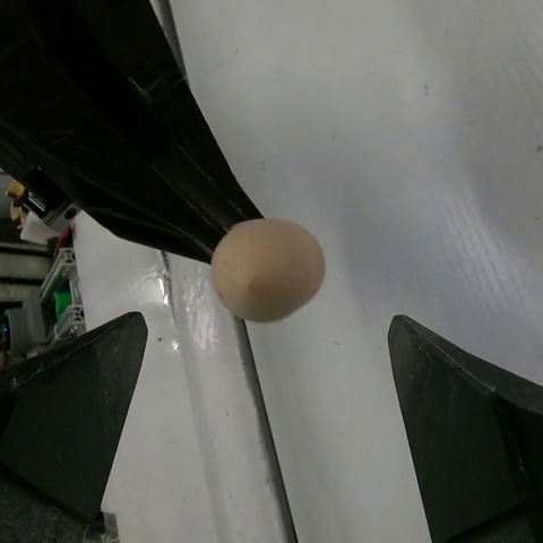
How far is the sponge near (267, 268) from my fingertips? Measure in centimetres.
3.0 cm

